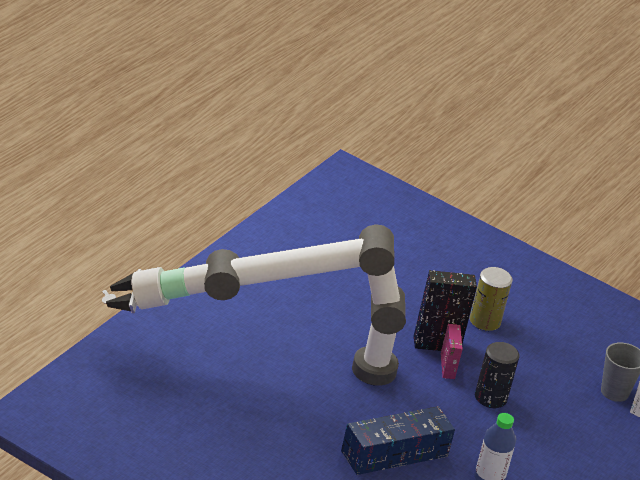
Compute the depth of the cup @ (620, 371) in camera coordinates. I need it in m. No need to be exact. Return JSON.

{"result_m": 4.5}

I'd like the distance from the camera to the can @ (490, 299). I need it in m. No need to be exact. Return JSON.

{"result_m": 4.7}

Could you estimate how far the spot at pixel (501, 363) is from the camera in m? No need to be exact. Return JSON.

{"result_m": 4.5}

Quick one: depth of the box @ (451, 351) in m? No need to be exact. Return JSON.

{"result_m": 4.5}

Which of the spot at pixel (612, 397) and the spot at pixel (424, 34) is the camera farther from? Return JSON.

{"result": "spot at pixel (424, 34)"}

